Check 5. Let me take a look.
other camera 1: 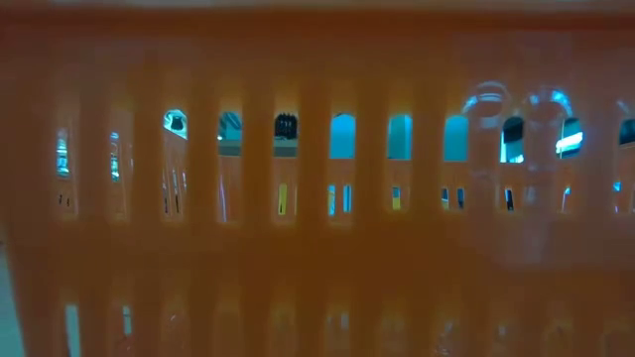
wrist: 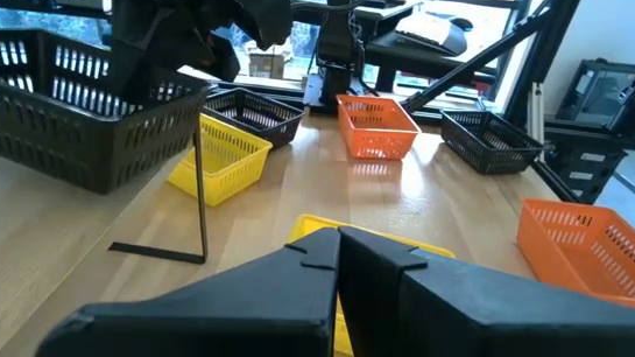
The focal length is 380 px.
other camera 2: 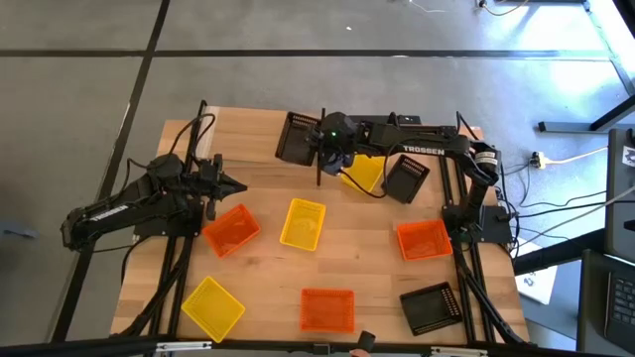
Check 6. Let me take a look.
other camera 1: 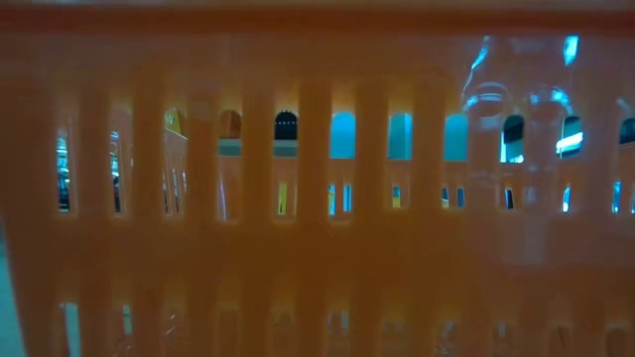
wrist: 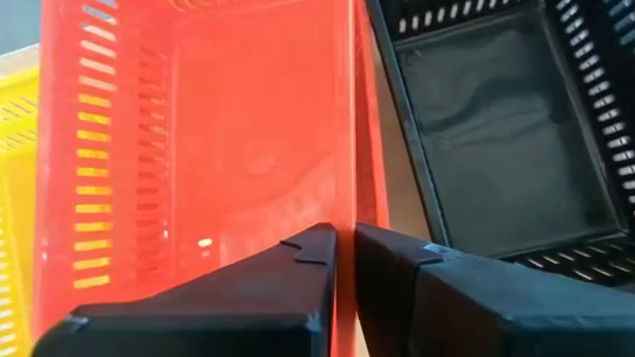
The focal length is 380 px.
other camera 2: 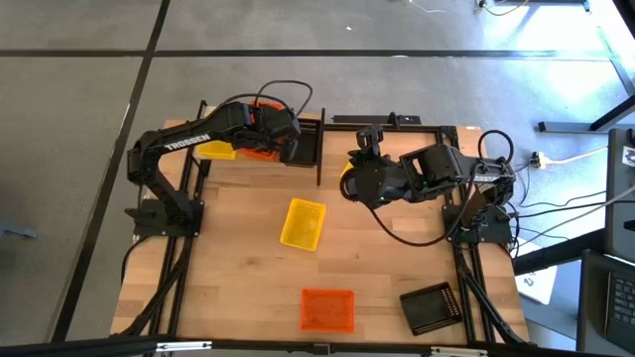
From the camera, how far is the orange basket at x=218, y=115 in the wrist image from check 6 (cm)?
16.8 cm

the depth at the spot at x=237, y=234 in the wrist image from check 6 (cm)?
16.2 cm

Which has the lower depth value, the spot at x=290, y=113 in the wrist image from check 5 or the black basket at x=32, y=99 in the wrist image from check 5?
The black basket at x=32, y=99 in the wrist image from check 5

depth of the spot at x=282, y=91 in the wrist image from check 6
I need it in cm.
16.3 cm

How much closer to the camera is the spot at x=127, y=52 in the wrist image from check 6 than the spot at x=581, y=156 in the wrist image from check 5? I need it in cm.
68.2 cm

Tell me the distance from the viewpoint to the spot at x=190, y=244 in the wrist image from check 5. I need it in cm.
42.0 cm

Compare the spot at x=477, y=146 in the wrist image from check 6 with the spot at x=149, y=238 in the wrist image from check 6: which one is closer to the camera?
The spot at x=149, y=238 in the wrist image from check 6

